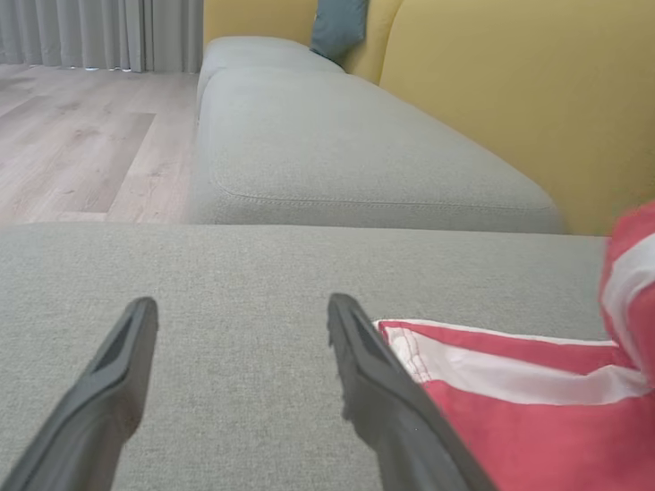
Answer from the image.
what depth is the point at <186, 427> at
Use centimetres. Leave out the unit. 21.1
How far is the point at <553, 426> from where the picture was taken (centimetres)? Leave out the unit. 23.3
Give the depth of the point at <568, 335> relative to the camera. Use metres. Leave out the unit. 0.328
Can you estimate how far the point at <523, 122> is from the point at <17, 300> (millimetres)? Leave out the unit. 887
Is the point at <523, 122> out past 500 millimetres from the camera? yep
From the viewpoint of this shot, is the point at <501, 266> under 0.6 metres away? yep
